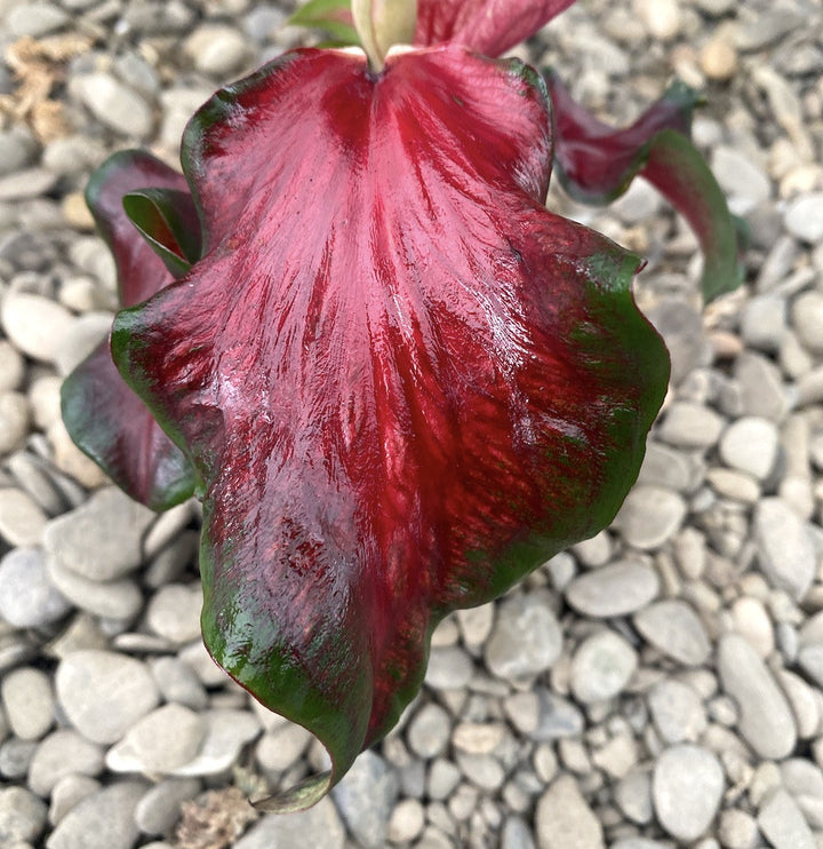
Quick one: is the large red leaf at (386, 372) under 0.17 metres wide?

Yes

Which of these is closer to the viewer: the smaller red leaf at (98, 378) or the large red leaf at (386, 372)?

The large red leaf

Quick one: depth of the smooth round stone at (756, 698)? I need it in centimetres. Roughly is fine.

39 centimetres

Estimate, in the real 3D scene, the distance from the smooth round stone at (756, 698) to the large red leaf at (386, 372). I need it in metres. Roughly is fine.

0.18 metres

